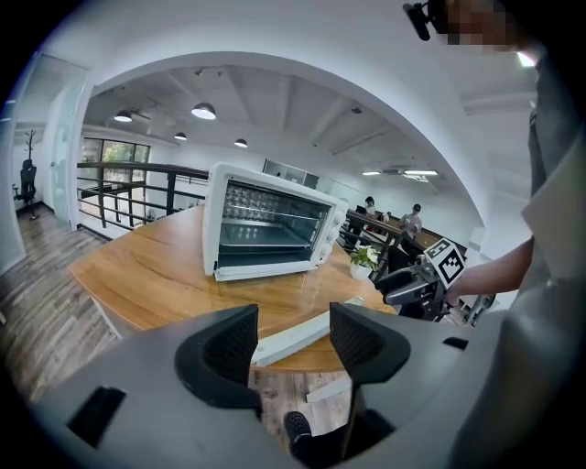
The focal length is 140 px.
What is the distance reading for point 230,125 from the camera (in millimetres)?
4298

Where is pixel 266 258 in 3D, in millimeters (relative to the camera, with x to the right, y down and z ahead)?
(-80, 74, 437)

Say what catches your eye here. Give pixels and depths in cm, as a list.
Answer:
- oven [265,229]: 54.7 cm

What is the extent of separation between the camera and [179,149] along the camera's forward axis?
3968mm

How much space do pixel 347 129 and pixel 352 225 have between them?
2.993 m

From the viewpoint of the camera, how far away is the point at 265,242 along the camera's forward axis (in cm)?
42.1

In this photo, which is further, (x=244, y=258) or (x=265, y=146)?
(x=265, y=146)

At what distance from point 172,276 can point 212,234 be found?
0.169 meters

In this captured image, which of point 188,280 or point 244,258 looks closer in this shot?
point 188,280

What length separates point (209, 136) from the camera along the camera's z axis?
13.837 feet

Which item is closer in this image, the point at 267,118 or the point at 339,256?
the point at 339,256

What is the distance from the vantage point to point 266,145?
4.991 metres

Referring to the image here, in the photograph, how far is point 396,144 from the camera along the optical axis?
295.9cm

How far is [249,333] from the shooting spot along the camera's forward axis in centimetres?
8.1

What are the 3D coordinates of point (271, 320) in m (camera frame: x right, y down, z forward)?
(-0.044, 0.183, 0.272)

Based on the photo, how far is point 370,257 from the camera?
50.5 cm

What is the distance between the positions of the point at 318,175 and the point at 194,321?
611.7 centimetres

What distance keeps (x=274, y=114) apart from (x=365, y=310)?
17.982 feet
